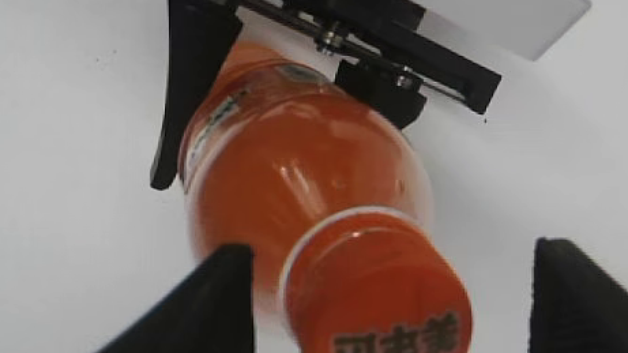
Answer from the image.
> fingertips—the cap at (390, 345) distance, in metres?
0.014
